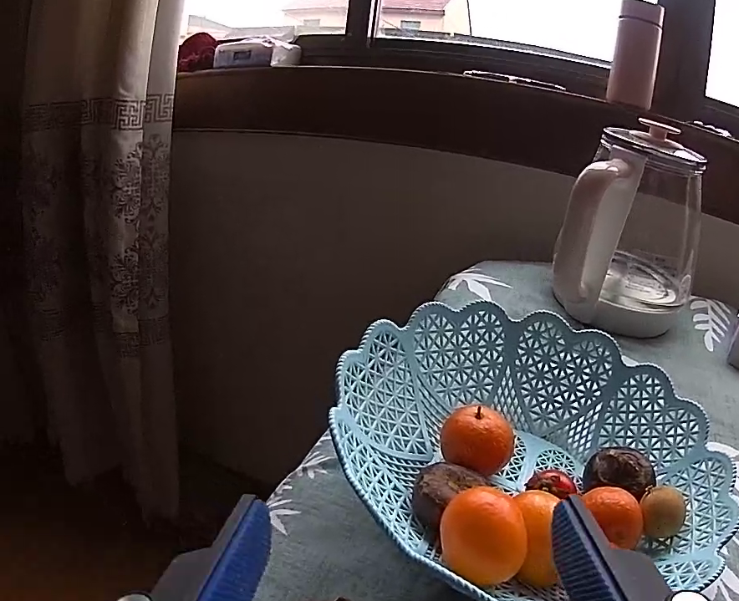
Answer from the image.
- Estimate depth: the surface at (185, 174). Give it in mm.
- 905 millimetres
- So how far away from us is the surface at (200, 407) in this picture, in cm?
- 110.0 centimetres
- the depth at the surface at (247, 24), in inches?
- 35.5 inches
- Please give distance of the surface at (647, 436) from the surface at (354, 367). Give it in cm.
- 18.4 centimetres
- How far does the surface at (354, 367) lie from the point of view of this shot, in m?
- 0.254 metres
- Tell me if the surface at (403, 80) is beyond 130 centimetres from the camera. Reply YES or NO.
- NO
